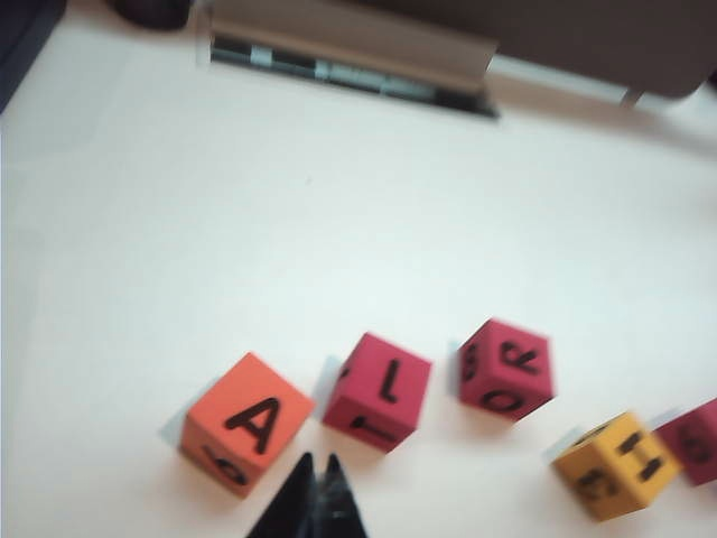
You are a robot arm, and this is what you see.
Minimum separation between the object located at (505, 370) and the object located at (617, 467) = 3 centimetres
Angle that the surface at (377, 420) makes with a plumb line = 1°
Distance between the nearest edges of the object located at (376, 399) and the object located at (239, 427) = 2 centimetres
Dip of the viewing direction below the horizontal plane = 48°
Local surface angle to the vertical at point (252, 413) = 90°
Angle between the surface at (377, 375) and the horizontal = 1°
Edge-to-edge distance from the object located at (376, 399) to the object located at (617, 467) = 12 centimetres
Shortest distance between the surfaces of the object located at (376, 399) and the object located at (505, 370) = 5 centimetres
